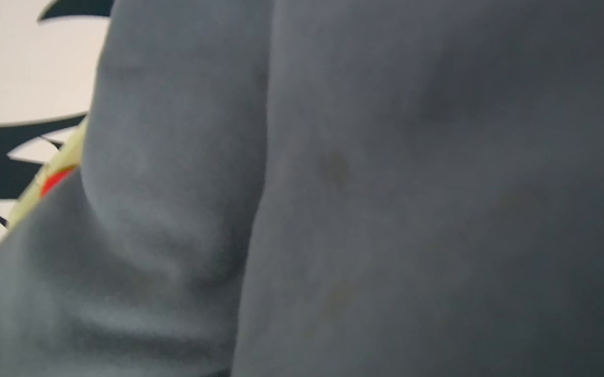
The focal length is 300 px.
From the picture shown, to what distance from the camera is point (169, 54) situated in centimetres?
9.7

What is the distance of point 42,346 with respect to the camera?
0.09m

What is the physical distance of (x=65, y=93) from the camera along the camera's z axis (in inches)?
10.41

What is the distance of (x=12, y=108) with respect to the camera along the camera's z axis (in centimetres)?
25.5

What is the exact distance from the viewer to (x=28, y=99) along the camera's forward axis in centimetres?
25.5

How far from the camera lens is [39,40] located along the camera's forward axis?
22.8 cm

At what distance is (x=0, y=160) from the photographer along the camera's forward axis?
284 mm

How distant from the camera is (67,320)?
3.57 inches

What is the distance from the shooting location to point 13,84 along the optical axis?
243mm
